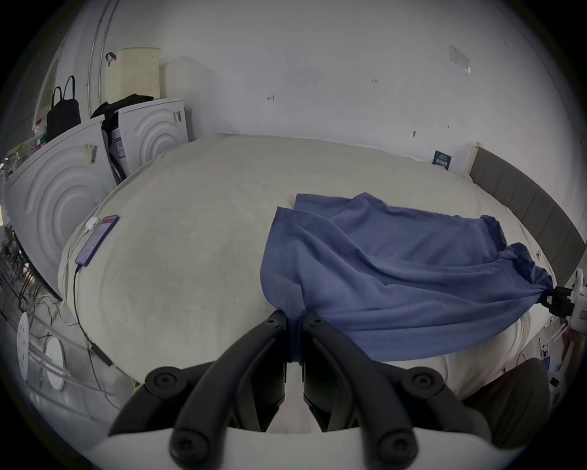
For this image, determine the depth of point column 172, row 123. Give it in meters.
0.765 m
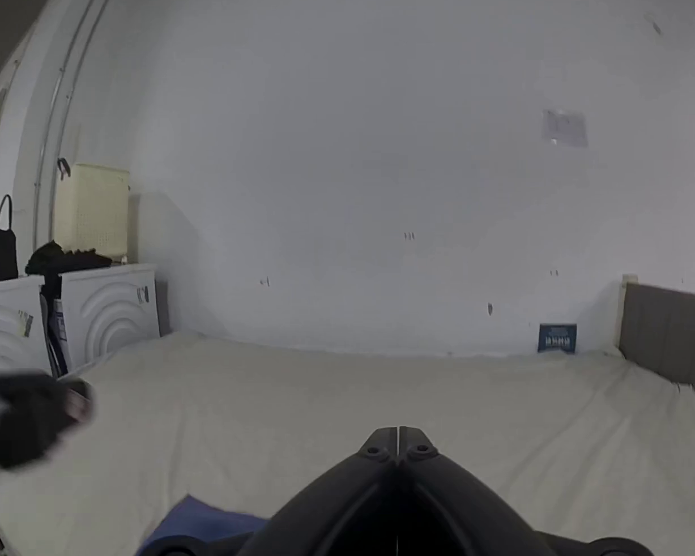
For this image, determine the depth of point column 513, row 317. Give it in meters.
1.190 m
